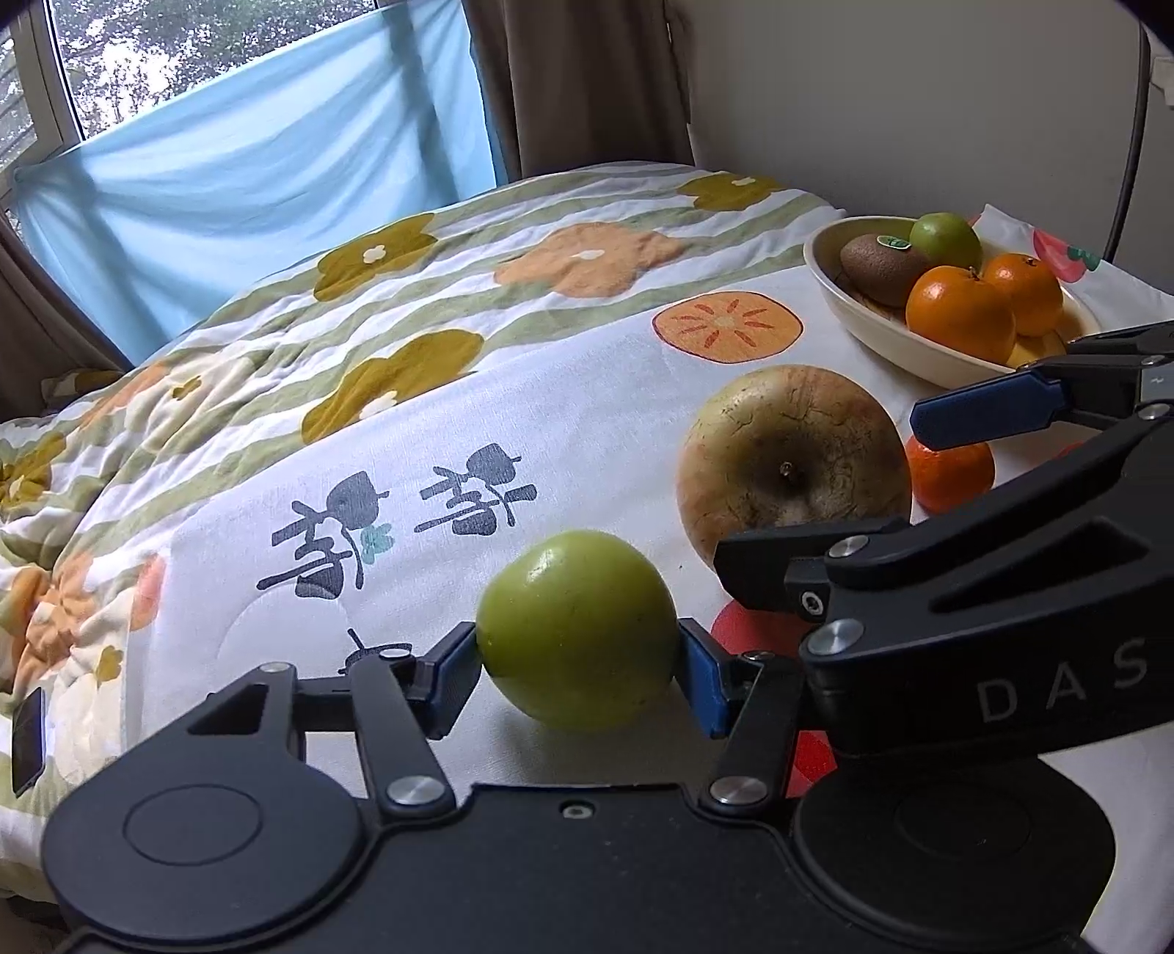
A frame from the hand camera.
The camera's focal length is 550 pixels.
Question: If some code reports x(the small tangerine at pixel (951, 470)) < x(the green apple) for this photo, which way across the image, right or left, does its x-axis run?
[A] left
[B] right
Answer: A

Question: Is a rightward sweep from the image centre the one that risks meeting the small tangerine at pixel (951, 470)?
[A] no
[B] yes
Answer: B

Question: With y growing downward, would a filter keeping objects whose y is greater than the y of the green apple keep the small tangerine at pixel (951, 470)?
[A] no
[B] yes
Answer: A

